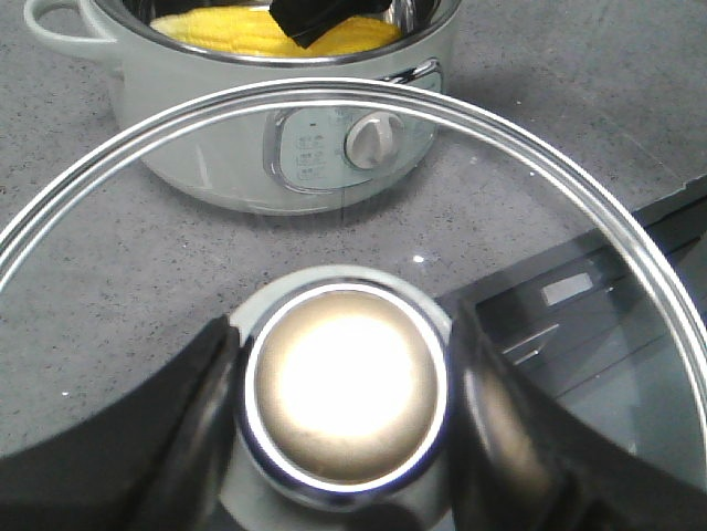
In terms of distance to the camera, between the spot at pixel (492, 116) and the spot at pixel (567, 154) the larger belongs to the spot at pixel (567, 154).
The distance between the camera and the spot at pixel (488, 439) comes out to 0.091 m.
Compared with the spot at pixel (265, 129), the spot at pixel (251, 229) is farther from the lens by 0.077 m.
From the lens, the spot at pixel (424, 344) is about 0.110 m away.
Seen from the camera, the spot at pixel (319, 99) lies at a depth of 0.179 m.
